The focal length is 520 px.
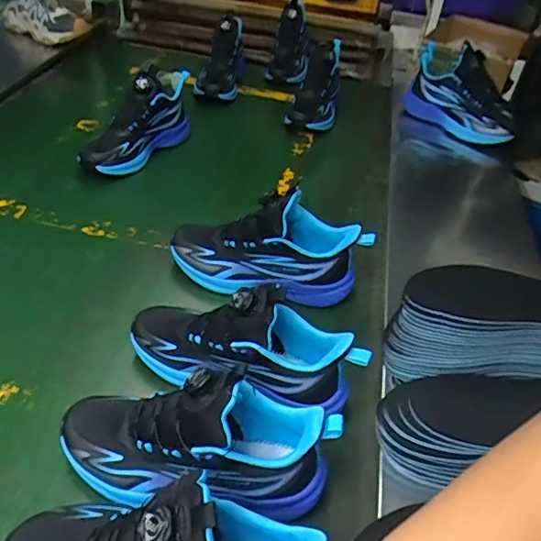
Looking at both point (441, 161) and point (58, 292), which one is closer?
point (58, 292)

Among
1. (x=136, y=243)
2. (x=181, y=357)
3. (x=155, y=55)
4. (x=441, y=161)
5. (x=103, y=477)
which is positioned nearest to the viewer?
(x=103, y=477)

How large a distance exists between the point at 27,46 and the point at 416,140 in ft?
3.074

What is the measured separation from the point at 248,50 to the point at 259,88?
10.1 centimetres

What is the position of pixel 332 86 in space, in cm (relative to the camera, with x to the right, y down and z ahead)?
(12.4, -36.9, 105.1)

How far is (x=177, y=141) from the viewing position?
0.958 metres

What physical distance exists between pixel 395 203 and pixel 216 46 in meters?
0.548

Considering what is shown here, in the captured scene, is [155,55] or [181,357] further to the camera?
[155,55]

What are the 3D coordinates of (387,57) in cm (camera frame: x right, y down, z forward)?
(28.4, -51.9, 127.3)

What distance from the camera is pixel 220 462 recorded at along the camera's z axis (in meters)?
0.436

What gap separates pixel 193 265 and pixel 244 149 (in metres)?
0.369

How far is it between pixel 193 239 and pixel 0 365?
10.81 inches

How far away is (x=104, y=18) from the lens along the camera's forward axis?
1293 mm

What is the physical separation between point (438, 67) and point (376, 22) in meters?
0.385

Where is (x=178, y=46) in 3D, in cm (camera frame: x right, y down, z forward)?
(-23.5, -57.3, 133.7)

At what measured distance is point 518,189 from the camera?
114.0 centimetres

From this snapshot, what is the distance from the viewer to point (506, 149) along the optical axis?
3.374 ft

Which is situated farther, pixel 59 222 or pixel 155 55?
pixel 155 55

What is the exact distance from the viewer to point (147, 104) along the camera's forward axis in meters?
0.876

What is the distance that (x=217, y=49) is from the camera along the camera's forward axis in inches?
43.52

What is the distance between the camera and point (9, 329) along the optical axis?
0.619 m

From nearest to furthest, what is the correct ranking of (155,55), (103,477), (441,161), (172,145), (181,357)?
(103,477)
(181,357)
(172,145)
(441,161)
(155,55)

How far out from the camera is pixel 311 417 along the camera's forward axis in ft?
1.526
